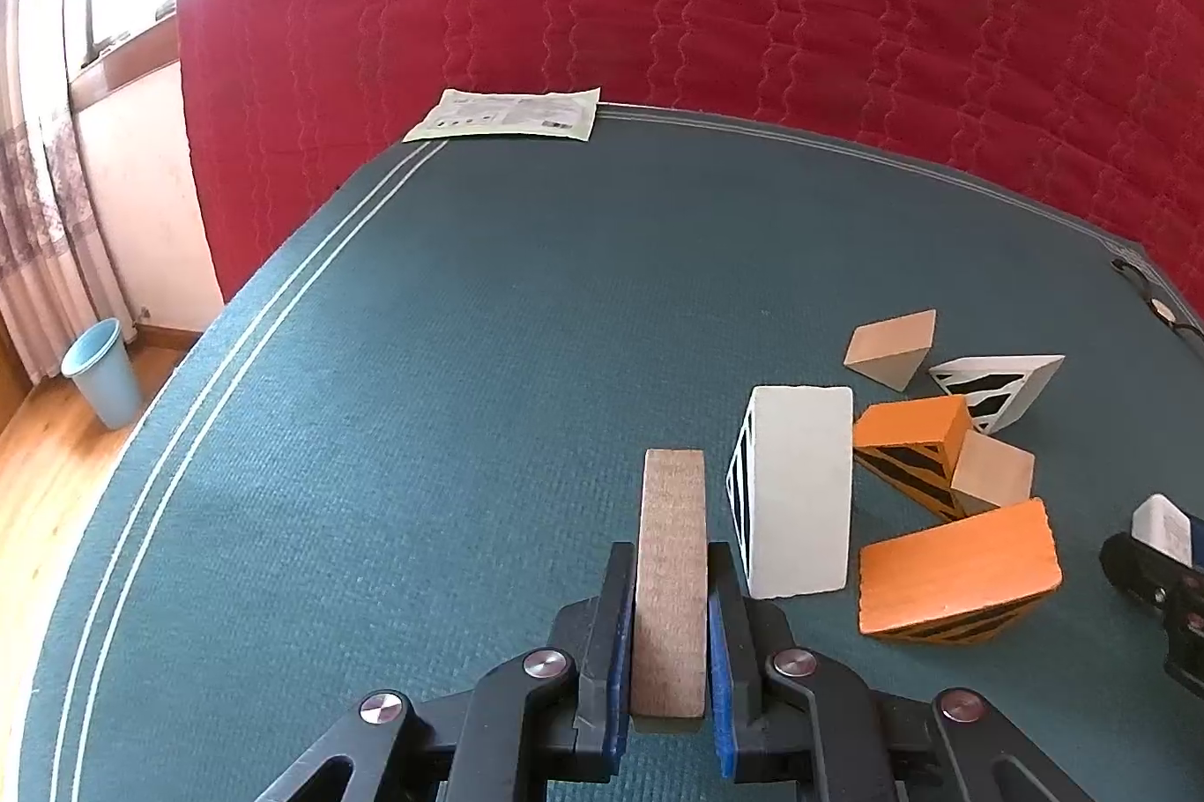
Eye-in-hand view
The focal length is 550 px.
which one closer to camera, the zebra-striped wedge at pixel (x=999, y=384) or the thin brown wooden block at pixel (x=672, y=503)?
The thin brown wooden block
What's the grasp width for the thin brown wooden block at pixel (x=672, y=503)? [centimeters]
1.4 centimeters
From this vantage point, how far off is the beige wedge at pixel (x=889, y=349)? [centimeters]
20.6 centimeters
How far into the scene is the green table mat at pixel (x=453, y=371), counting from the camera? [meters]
0.191 meters
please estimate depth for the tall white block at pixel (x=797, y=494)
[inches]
5.7 inches
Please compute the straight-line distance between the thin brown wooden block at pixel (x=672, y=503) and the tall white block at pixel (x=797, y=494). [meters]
0.045 meters
